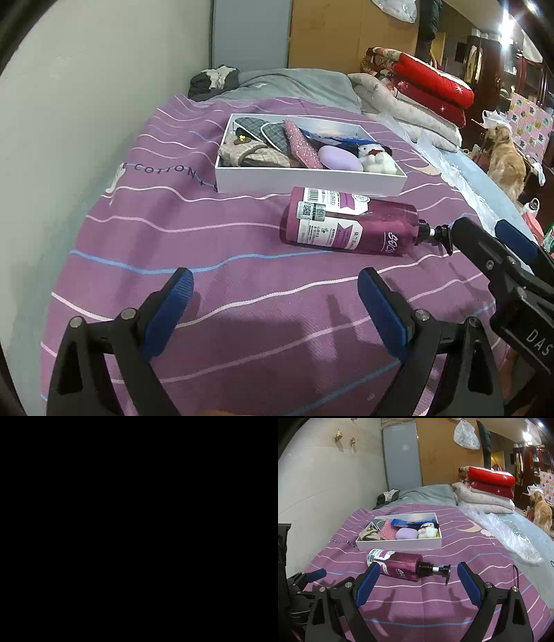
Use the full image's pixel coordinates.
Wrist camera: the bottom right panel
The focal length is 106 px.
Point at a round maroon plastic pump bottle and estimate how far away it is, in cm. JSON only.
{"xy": [398, 565], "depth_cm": 19.6}
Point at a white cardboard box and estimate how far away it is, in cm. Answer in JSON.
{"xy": [398, 544], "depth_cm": 28.9}
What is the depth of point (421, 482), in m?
1.14
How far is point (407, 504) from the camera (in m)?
0.57
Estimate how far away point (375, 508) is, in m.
0.88
